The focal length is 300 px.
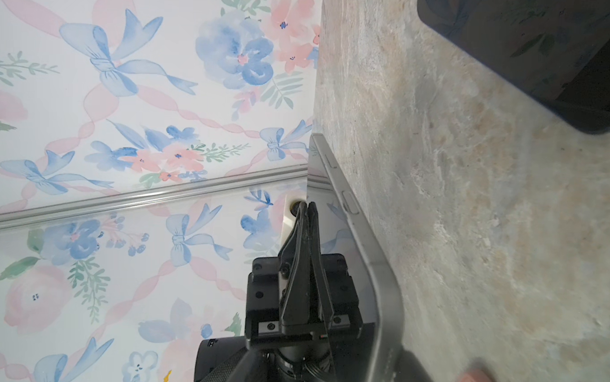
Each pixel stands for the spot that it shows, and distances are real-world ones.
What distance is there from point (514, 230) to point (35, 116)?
78.3cm

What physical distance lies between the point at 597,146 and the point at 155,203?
3.073ft

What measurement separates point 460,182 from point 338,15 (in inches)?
12.02

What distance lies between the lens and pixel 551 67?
116 millimetres

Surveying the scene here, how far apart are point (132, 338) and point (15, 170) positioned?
0.435m

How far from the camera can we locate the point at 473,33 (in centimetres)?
15.5

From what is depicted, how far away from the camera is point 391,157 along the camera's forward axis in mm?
305

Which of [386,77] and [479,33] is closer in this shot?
[479,33]

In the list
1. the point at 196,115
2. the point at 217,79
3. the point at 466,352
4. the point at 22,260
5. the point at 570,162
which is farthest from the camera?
the point at 22,260

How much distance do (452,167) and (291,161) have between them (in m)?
0.705

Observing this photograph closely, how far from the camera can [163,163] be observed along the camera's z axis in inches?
31.36

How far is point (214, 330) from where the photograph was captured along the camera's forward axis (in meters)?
0.747

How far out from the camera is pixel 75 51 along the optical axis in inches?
20.39

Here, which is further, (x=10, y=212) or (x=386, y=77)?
(x=10, y=212)

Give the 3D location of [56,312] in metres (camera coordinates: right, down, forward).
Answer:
(-0.577, 0.266, 0.752)

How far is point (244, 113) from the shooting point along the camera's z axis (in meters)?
0.701

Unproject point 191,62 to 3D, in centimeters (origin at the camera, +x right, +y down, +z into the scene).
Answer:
(-20.3, -21.7, 56.8)

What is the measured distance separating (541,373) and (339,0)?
0.411 m

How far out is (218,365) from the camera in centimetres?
27.3

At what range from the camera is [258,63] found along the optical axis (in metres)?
0.591

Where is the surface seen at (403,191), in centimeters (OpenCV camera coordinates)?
(9.6, 0.0, 28.9)

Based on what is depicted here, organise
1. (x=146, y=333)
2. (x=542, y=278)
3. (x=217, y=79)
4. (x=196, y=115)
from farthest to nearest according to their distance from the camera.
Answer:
1. (x=146, y=333)
2. (x=196, y=115)
3. (x=217, y=79)
4. (x=542, y=278)

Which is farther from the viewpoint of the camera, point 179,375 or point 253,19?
point 179,375
